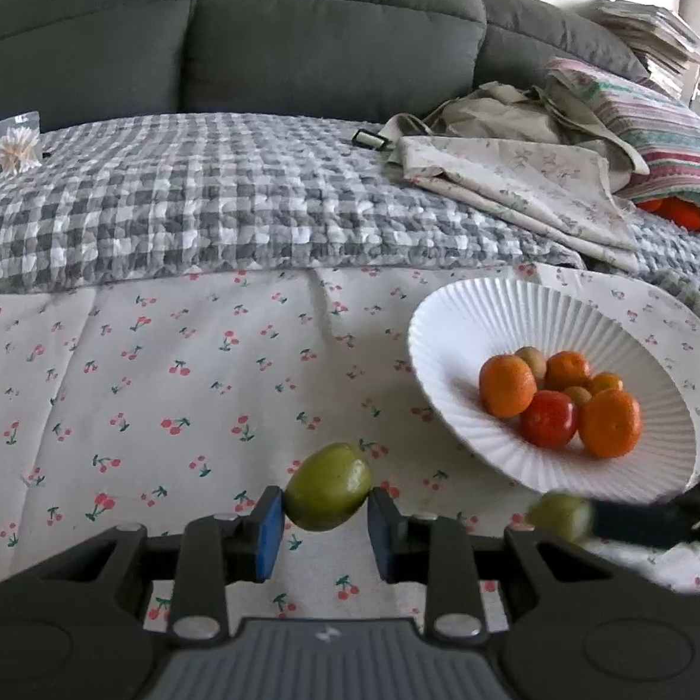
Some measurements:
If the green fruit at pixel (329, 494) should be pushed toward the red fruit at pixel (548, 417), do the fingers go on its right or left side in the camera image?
left
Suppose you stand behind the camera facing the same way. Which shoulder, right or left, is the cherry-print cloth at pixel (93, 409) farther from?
right
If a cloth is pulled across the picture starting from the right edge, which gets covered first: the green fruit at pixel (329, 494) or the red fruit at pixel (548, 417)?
the red fruit
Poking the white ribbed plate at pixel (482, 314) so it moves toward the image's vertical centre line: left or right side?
right
